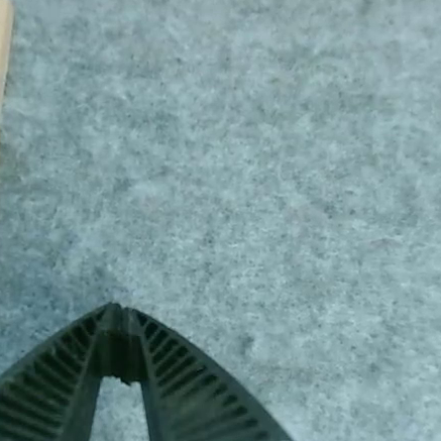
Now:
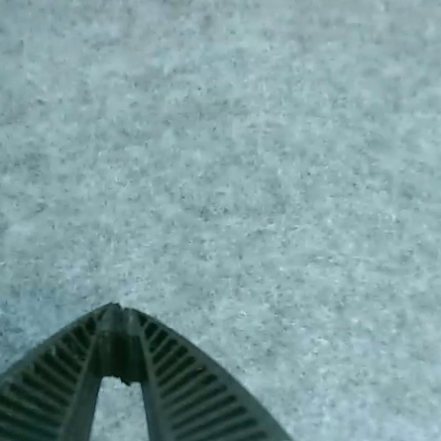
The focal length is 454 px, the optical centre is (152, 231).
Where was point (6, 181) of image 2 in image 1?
[133, 136]
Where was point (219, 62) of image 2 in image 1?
[374, 50]
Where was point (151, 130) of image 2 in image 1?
[289, 111]
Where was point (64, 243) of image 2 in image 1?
[180, 212]
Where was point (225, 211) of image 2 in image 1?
[354, 212]
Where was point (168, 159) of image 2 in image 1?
[301, 145]
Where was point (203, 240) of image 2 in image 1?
[325, 238]
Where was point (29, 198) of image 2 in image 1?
[153, 158]
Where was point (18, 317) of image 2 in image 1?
[125, 276]
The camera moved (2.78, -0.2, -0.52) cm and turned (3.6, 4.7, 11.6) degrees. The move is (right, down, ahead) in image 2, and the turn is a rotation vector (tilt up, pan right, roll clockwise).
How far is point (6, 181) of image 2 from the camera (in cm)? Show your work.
In image 1: (133, 136)
Lens distortion: small
Corrected for the turn = (133, 136) rotated by (-3.6, -4.7, -11.6) degrees = (80, 174)
Shift in x = 80 - 6 = 74 px
Pixels from centre = 80 - 152 = -72 px
Depth = (focal length * move right - pixels from centre * move ahead) / shift = (454 * 2.78 - (-72) * (-0.52)) / 74 = (1262.12 - 37.44) / 74 = 1224.68 / 74 = 16.5 cm
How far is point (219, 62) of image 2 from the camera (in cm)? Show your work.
In image 1: (374, 50)
Lens distortion: small
Corrected for the turn = (374, 50) rotated by (-3.6, -4.7, -11.6) degrees = (290, 53)
Shift in x = 290 - 219 = 71 px
Pixels from centre = 290 - 152 = 138 px
Depth = (focal length * move right - pixels from centre * move ahead) / shift = (454 * 2.78 - 138 * (-0.52)) / 71 = (1262.12 - (-71.76)) / 71 = 1333.88 / 71 = 18.8 cm
